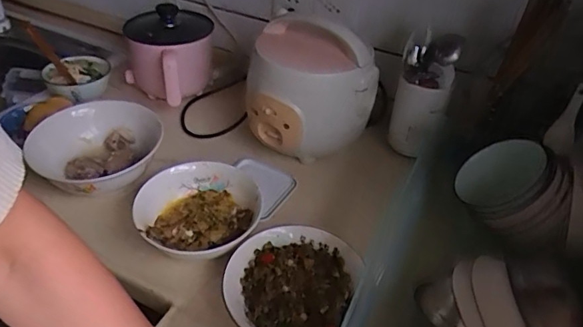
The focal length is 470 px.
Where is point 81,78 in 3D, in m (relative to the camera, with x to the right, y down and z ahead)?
(-0.405, -0.164, 0.905)

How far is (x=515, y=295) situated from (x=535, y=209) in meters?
0.117

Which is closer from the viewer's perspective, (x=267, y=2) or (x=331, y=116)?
(x=331, y=116)

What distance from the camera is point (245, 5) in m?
1.181

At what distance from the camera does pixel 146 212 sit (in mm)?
634

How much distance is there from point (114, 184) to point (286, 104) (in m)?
0.285

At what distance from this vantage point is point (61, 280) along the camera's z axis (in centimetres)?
33.7

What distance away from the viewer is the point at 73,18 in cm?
136.3

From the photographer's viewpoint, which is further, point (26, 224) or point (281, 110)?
point (281, 110)

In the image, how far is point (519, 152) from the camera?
631 mm

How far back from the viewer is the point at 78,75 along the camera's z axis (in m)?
0.903

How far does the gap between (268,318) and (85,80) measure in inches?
24.36

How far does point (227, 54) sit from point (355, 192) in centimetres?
51.6

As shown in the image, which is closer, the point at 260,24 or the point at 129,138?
the point at 129,138

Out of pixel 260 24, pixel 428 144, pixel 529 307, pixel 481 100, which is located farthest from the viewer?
pixel 260 24

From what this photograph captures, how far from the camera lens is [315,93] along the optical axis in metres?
0.727

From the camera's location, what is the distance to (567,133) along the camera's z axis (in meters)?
0.652

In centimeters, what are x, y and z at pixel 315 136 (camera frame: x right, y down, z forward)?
(4.0, -4.5, 78.6)

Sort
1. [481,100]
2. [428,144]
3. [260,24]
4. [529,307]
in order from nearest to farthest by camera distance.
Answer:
1. [529,307]
2. [481,100]
3. [428,144]
4. [260,24]

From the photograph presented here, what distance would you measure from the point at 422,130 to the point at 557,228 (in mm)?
317

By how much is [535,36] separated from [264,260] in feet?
1.484

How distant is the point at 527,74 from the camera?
0.643 m

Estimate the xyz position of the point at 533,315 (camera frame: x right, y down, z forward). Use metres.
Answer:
(0.247, 0.155, 0.482)
